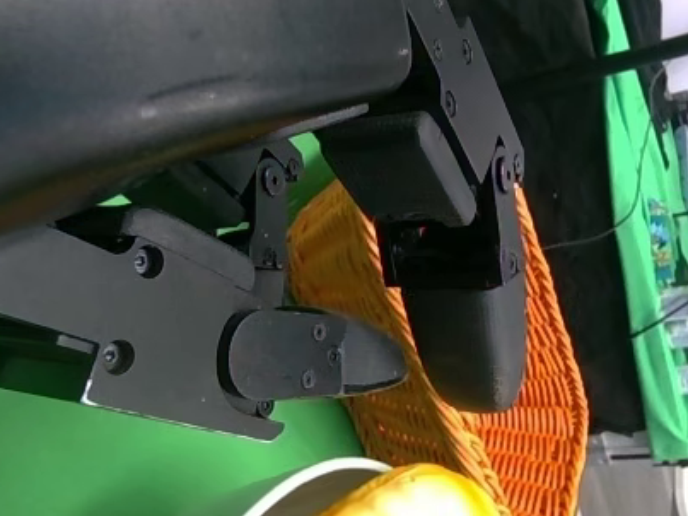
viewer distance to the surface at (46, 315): 3 inches
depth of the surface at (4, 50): 2 inches
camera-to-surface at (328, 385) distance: 5 inches
